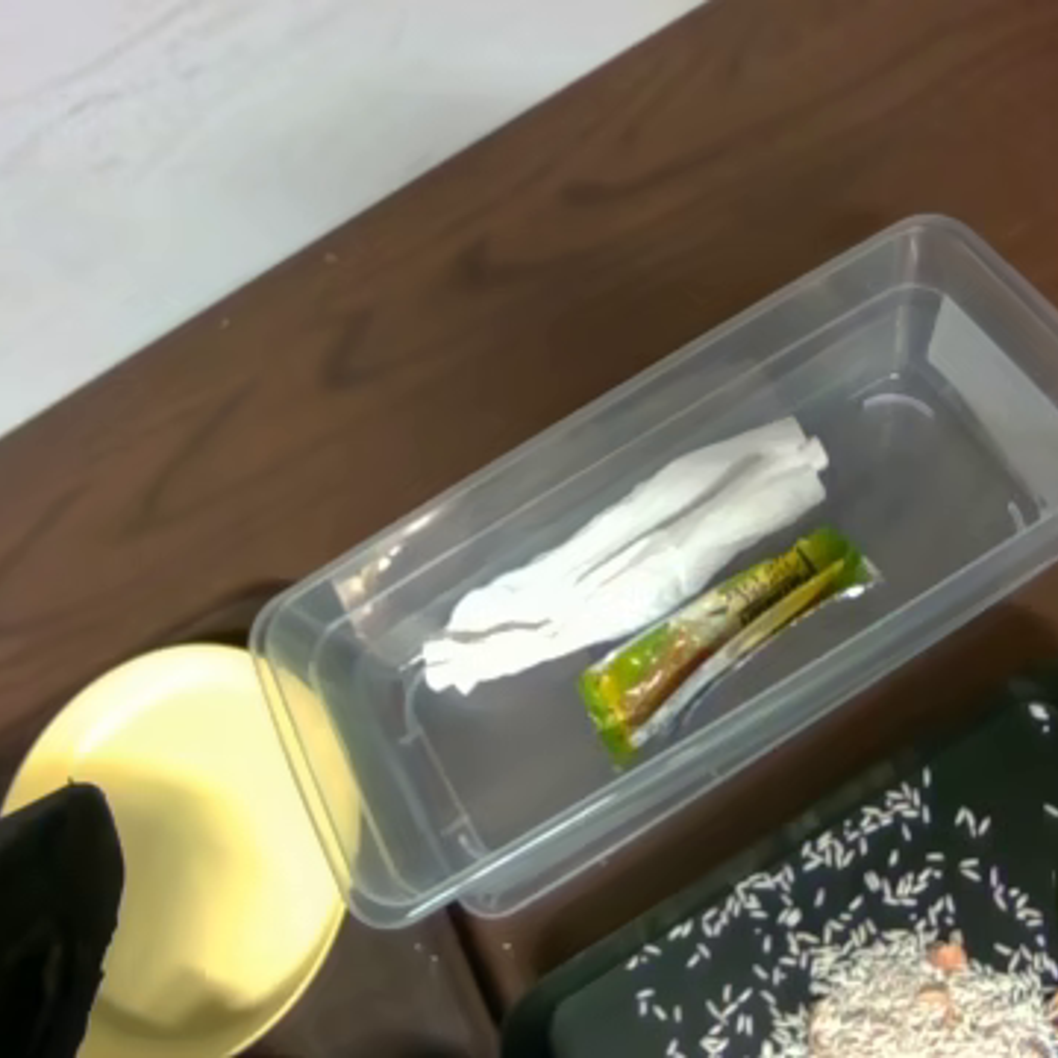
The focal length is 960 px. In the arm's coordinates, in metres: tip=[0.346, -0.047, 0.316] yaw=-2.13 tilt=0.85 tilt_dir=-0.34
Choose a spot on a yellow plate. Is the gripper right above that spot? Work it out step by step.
Yellow plate: pixel (163, 736)
Going straight down, the gripper lands at: (768, 911)
Gap right in the image ≈ -0.289 m
Gap up in the image ≈ 0.076 m
Image right, in the arm's axes = (cos(yaw), sin(yaw)) = (cos(-2.13), sin(-2.13)) = (-0.531, -0.848)
Image up, in the arm's axes = (-sin(yaw), cos(yaw)) = (0.848, -0.531)
Move = gap right × image right + gap up × image up = -0.289 × (-0.531, -0.848) + 0.076 × (0.848, -0.531) = (0.218, 0.205) m
New position = tip + move = (0.346, -0.047) + (0.218, 0.205) = (0.564, 0.158) m
Distance to move = √(0.218² + 0.205²) = 0.299 m
Lined up (within 0.02 m)? 0.299 ≥ 0.02, so no
